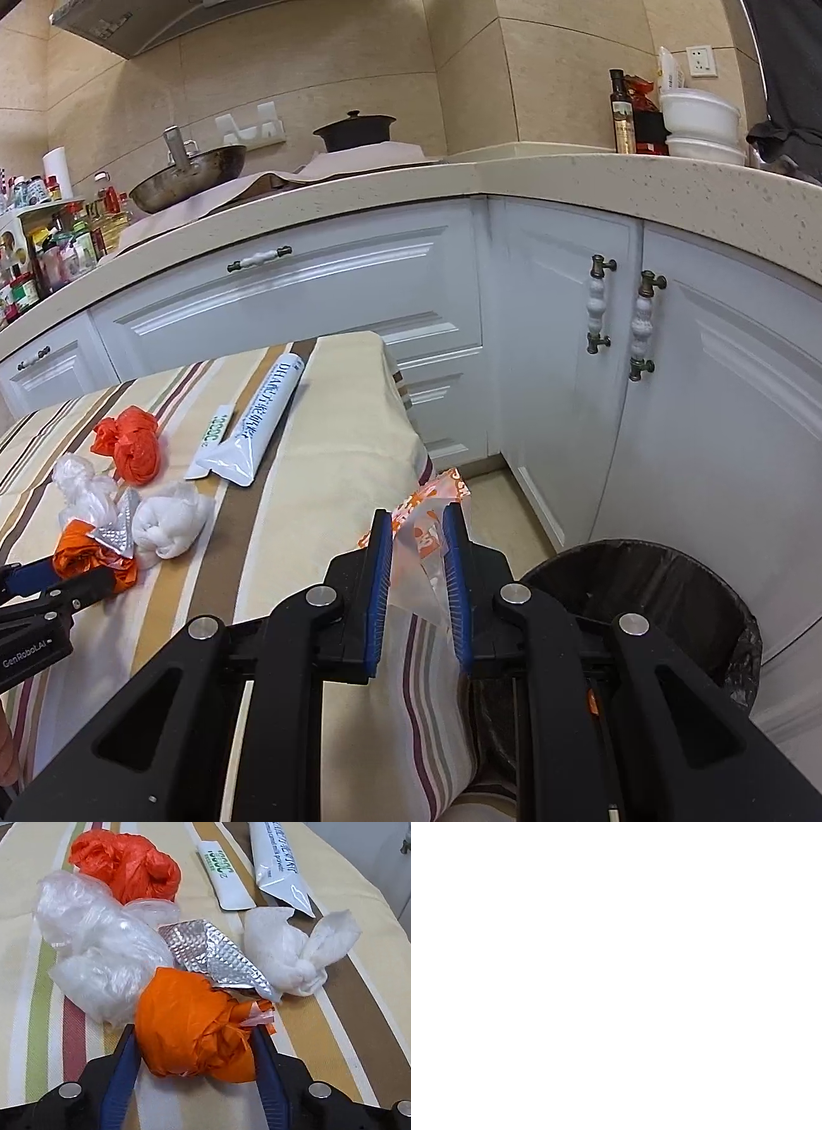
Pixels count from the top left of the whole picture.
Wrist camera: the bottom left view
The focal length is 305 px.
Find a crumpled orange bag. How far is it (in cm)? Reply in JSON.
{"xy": [196, 1034], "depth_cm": 9.6}
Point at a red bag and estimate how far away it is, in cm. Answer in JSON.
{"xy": [126, 868], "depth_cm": 16.6}
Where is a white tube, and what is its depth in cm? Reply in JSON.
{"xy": [277, 861], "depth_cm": 21.1}
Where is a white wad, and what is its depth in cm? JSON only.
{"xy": [295, 949], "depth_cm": 13.9}
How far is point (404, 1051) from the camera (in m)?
0.131
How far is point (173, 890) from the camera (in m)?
0.175
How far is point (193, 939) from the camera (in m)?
0.142
